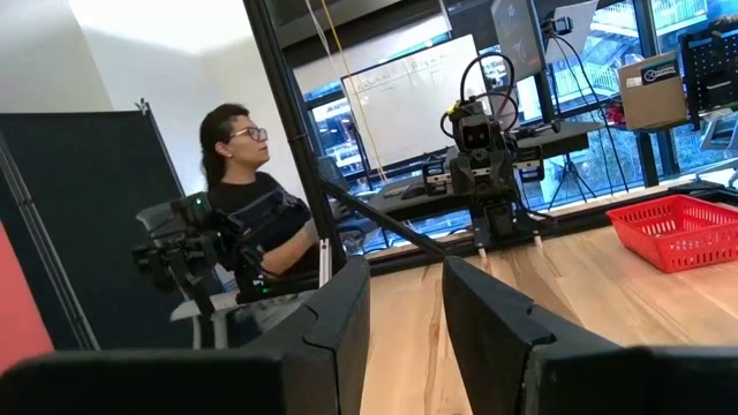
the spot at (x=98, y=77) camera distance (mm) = 2268
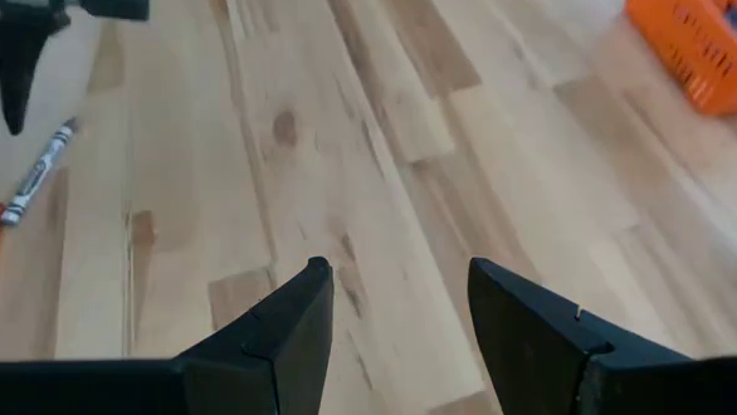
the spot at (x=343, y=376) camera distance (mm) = 213
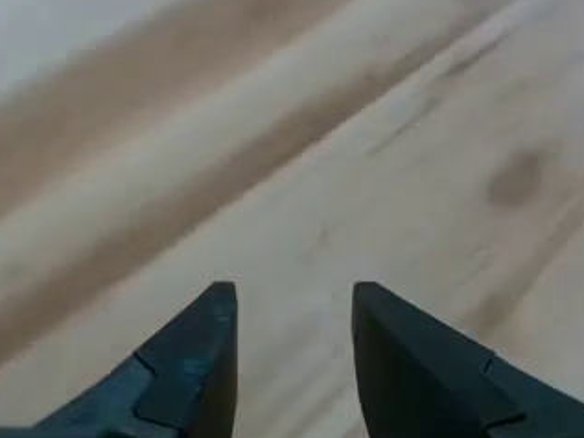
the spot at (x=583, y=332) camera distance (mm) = 240
